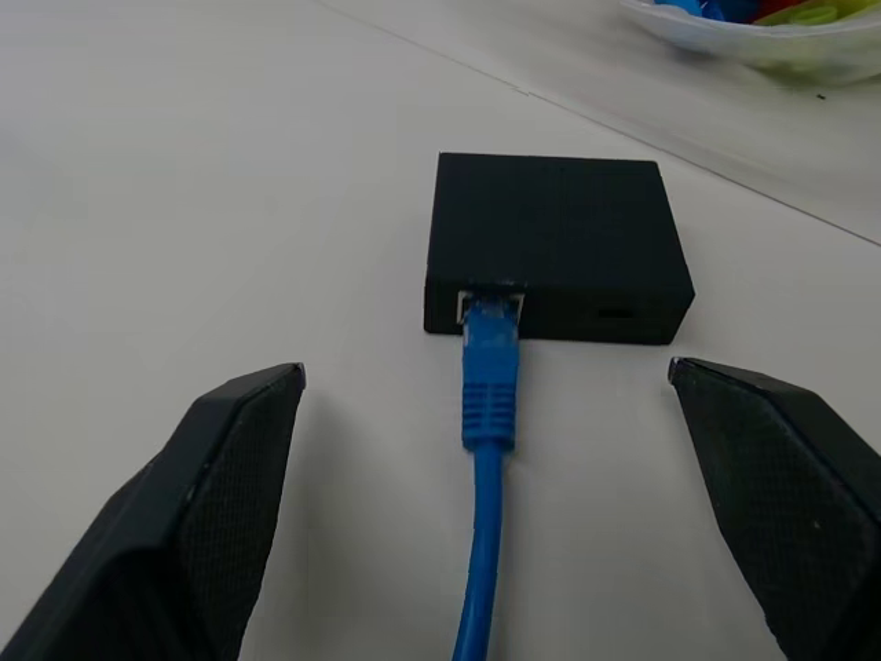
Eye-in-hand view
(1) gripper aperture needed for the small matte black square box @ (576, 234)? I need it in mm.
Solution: 54 millimetres
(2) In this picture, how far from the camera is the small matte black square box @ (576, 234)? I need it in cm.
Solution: 11.9 centimetres
